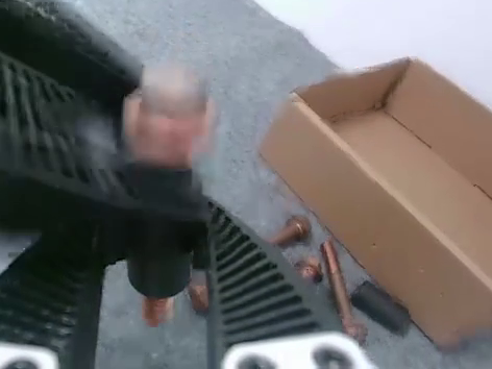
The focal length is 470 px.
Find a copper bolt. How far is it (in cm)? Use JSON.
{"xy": [338, 283], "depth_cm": 32.4}
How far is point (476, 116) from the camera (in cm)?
43.9
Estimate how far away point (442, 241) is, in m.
0.290
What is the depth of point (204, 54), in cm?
50.4
